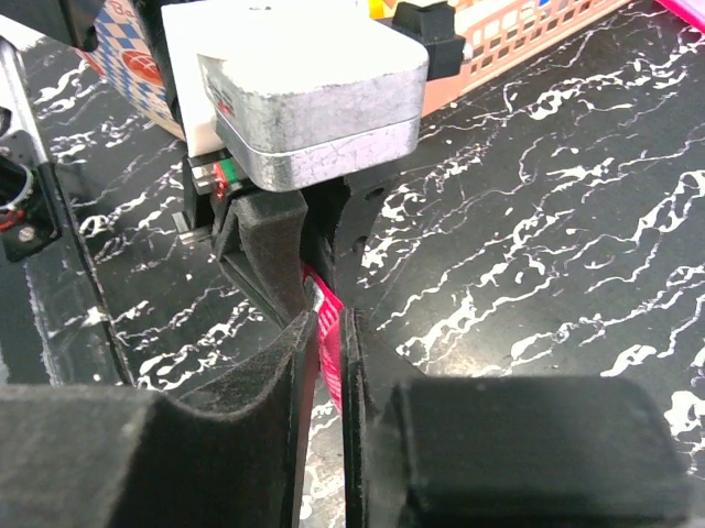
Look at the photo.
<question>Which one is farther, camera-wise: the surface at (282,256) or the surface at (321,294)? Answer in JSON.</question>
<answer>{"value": "surface at (321,294)"}</answer>
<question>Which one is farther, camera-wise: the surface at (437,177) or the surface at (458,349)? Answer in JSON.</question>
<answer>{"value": "surface at (437,177)"}</answer>
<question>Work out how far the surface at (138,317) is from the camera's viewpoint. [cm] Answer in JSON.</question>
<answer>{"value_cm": 46.2}</answer>
